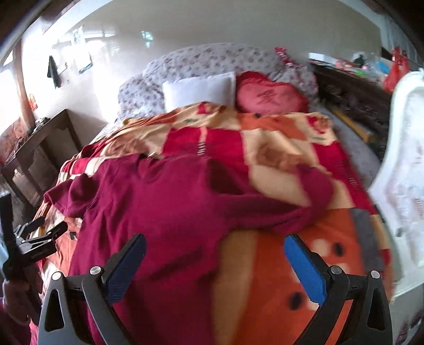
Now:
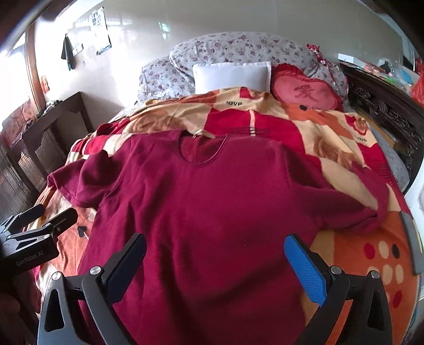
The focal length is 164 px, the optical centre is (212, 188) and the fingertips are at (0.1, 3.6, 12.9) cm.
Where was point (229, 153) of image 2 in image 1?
[169, 171]
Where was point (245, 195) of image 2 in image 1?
[176, 203]
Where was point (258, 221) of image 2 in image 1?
[183, 223]
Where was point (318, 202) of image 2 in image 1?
[233, 207]
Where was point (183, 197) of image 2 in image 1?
[137, 207]
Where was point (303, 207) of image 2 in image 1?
[218, 211]
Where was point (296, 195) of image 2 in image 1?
[213, 202]
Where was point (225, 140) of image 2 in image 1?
[168, 161]
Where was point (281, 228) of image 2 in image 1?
[199, 228]
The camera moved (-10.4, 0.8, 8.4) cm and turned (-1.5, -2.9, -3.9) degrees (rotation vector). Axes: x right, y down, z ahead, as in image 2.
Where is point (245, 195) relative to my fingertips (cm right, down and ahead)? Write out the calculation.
In image 1: (176, 203)
Lens distortion: small
Without the rotation = (176, 203) rotated by (1.5, 2.9, 3.9) degrees = (184, 196)
Disparity in x = 184 - 245 = -61 px
Pixels from centre = 184 - 212 = -28 px
Depth = (focal length * move right - pixels from centre * move ahead) / disparity = (164 * (-10.4) - (-28) * 8.4) / (-61) = (-1705.6 - (-235.2)) / (-61) = -1470.4 / (-61) = 24.1 cm
Right of the camera = (x - centre x) * depth / focal length = (245 - 212) * 24.1 / 164 = 4.8 cm
Down from the camera = (y - centre y) * depth / focal length = (195 - 188) * 24.1 / 164 = 1.0 cm
From the fingertips = (right, down, depth) - fingertips = (4.8, 1.0, 24.1) - (0.1, 3.6, 12.9) = (4.7, -2.6, 11.2) cm
Is that point where the fingertips would close? no
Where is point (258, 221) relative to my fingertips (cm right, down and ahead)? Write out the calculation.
In image 1: (183, 223)
Lens distortion: small
Without the rotation = (183, 223) rotated by (1.5, 2.9, 3.9) degrees = (189, 217)
Disparity in x = 189 - 258 = -69 px
Pixels from centre = 189 - 212 = -23 px
Depth = (focal length * move right - pixels from centre * move ahead) / disparity = (164 * (-10.4) - (-23) * 8.4) / (-69) = (-1705.6 - (-193.2)) / (-69) = -1512.4 / (-69) = 21.9 cm
Right of the camera ≈ 6.4 cm
Down from the camera ≈ 4.6 cm
From the fingertips = (right, down, depth) - fingertips = (6.4, 4.6, 21.9) - (0.1, 3.6, 12.9) = (6.3, 1.0, 9.0) cm
Is that point where the fingertips would close? no
